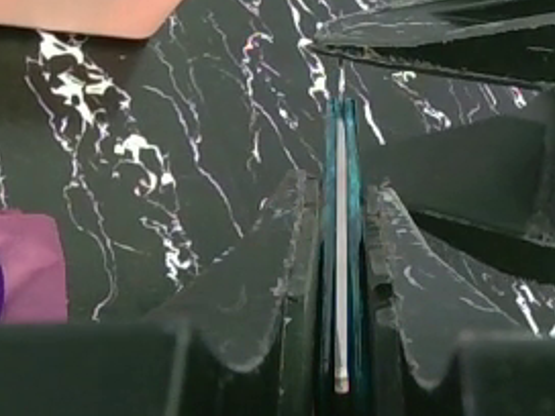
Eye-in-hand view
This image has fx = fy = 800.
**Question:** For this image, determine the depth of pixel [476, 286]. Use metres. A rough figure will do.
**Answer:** 0.10 m

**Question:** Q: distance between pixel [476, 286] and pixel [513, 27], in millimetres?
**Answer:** 127 mm

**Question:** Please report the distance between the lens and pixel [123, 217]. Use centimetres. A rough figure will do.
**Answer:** 47 cm

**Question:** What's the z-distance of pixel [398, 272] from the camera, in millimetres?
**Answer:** 101 mm

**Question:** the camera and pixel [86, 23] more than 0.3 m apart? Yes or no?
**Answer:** yes

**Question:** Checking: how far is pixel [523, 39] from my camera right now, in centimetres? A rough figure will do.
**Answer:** 20 cm

